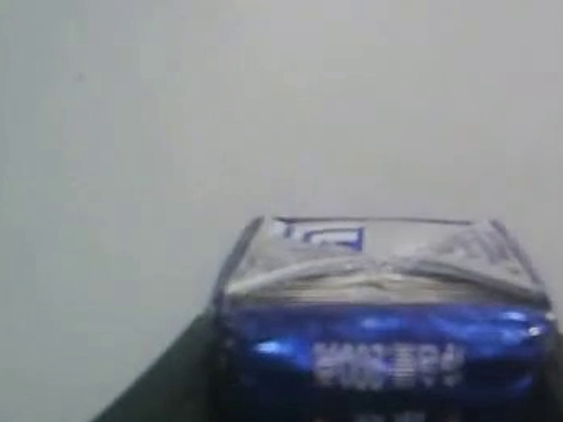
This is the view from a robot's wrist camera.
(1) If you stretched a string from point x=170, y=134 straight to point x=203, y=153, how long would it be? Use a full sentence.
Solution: distance from point x=170, y=134 to point x=203, y=153 is roughly 0.8 centimetres
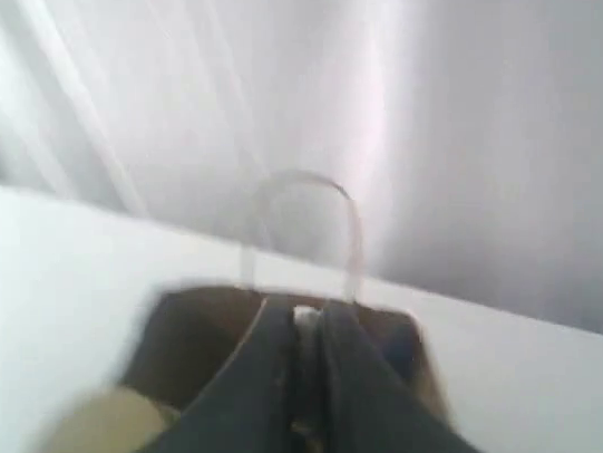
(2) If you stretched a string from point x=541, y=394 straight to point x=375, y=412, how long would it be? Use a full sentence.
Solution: distance from point x=541, y=394 to point x=375, y=412 is roughly 56.9 centimetres
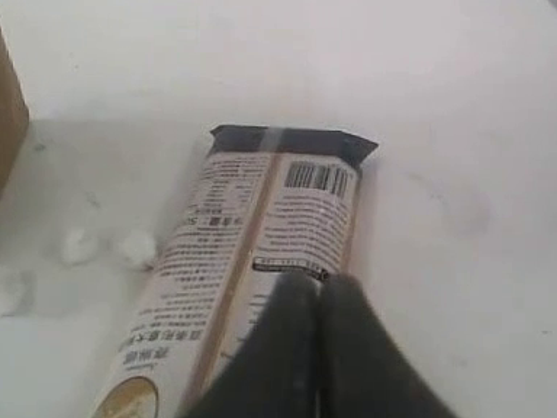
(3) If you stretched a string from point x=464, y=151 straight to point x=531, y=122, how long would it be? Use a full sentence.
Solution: distance from point x=464, y=151 to point x=531, y=122 is roughly 5.6 centimetres
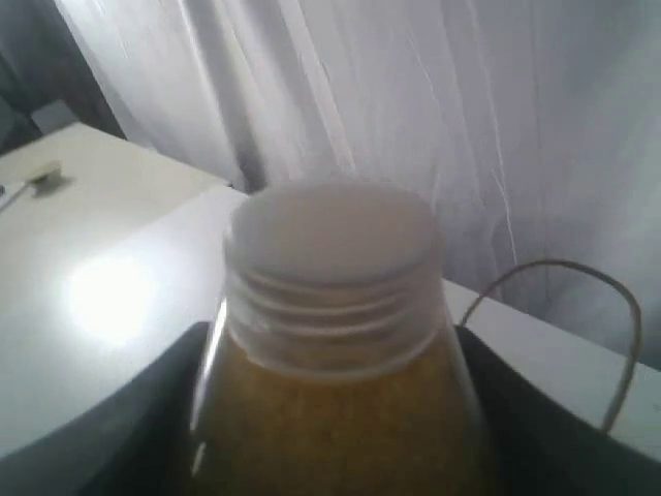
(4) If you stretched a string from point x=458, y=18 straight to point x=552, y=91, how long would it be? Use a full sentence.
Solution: distance from point x=458, y=18 to point x=552, y=91 is roughly 13.4 centimetres
